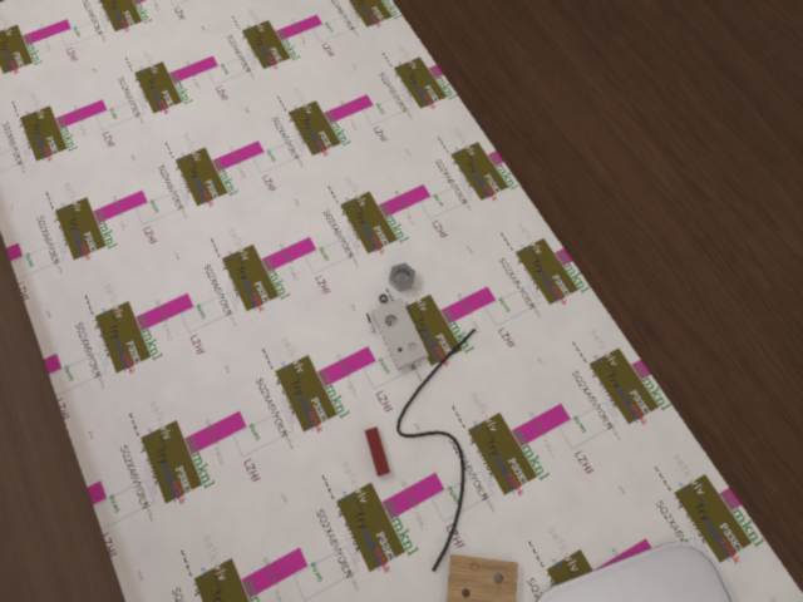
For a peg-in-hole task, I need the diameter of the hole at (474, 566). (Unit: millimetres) about 14 mm
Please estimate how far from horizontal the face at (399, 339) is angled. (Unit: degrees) about 0 deg
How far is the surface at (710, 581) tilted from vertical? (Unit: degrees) about 89 deg
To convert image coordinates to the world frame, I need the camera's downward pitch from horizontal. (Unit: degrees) about 69 deg
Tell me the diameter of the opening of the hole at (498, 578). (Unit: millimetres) about 14 mm
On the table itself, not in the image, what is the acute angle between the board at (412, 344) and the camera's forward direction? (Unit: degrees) about 24 deg
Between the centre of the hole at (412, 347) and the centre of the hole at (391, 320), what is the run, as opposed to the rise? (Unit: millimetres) about 56 mm
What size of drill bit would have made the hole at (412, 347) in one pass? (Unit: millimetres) about 15 mm
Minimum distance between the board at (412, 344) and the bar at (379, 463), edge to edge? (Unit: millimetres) about 93 mm
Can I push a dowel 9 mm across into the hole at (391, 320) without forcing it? yes
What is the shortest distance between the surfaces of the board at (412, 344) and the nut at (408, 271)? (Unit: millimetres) about 15 mm
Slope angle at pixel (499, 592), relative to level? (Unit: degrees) about 0 deg
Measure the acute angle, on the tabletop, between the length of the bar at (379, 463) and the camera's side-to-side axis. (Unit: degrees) about 73 deg
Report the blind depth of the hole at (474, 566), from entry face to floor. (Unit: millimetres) about 5 mm
